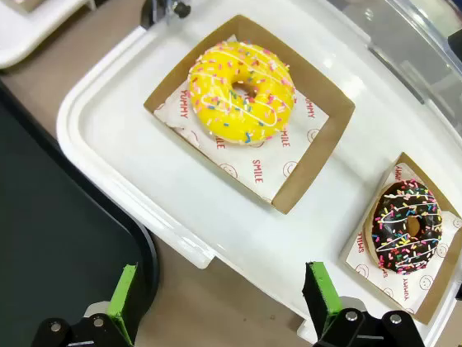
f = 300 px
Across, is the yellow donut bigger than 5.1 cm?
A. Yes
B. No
A
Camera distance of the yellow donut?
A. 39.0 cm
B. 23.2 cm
B
